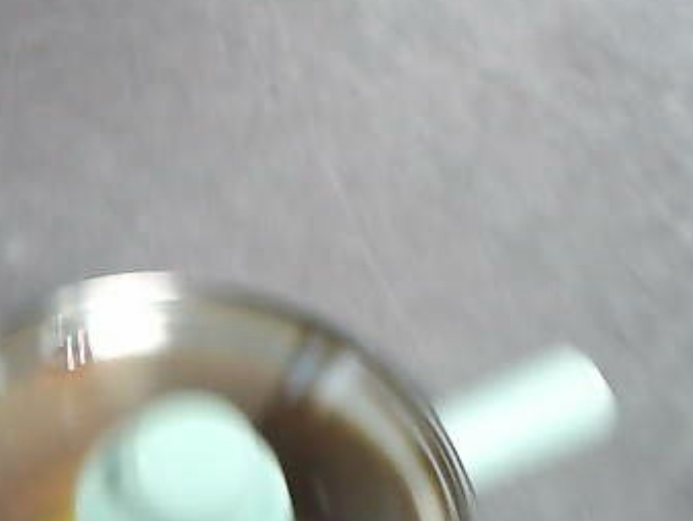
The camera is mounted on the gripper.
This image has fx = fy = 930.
depth at point (679,316) ... 51 centimeters
camera depth of point (607,197) ... 56 centimeters
depth to point (507,442) ... 30 centimeters
point (87,483) depth estimate ... 21 centimeters
